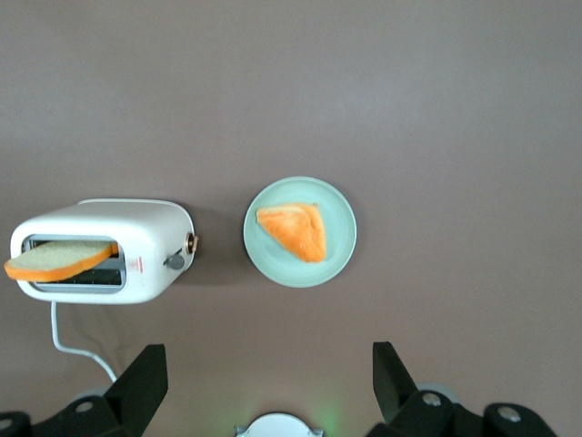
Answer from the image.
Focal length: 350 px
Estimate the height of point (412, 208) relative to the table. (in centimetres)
0.0 centimetres

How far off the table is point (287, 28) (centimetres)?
0.0 centimetres

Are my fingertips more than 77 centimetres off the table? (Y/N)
N

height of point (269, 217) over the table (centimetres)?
3.5 centimetres

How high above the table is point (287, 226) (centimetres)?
4.5 centimetres

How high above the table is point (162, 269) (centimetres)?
14.9 centimetres

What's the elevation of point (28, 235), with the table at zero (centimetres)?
16.1 centimetres

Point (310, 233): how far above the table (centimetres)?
3.6 centimetres

